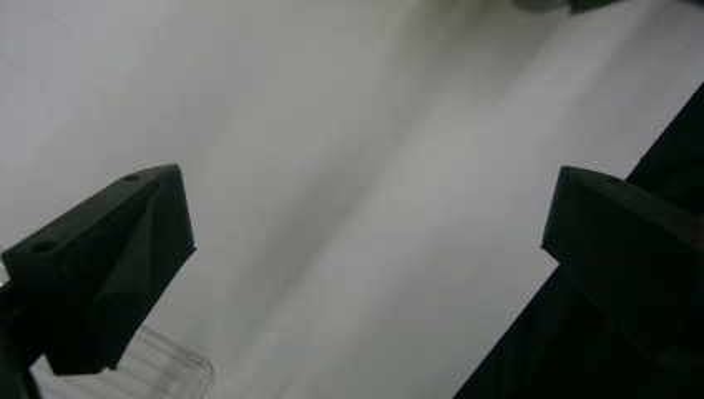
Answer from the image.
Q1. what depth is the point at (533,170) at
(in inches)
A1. Roughly 7.8 inches from the viewpoint.

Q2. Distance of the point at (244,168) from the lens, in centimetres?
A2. I'd estimate 18.8 centimetres.

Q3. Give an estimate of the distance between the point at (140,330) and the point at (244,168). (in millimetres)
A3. Approximately 106 millimetres.

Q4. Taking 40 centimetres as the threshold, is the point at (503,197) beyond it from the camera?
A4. No.

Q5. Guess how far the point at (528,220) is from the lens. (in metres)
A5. The point at (528,220) sits about 0.202 metres away.

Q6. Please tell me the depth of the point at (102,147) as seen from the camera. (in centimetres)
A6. Roughly 18.1 centimetres.

